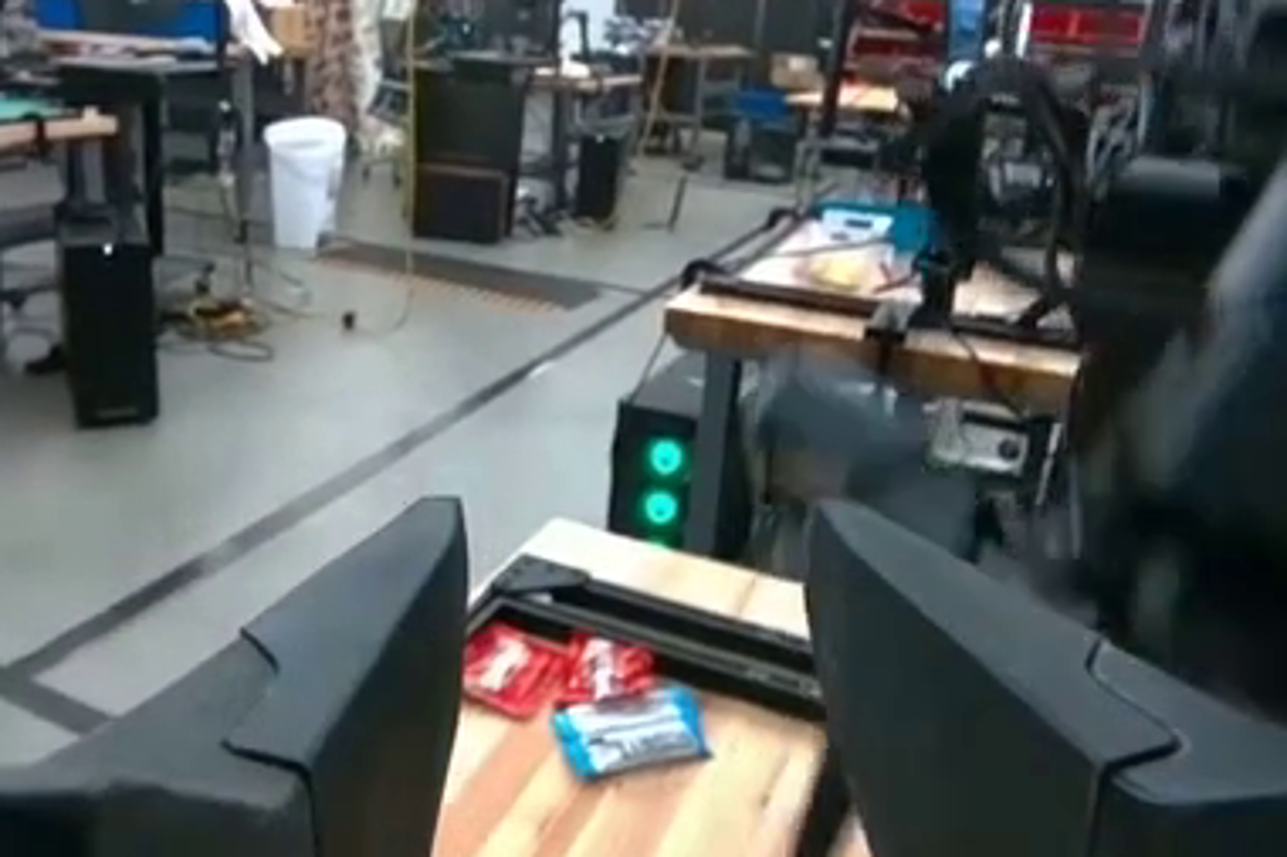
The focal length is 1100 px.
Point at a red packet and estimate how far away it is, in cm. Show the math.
Location: (614, 665)
Endpoints: (570, 668), (653, 684)
Size in the image = √((653 − 570)² + (684 − 668)²) = 85 px
Actual size ≈ 5.9 cm
Distance = focal length × actual size / size in the image = 1100 × 5.9 / 85 = 76.4 cm
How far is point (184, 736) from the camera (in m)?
0.062
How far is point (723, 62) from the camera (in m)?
5.920
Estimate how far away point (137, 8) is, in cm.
445.9
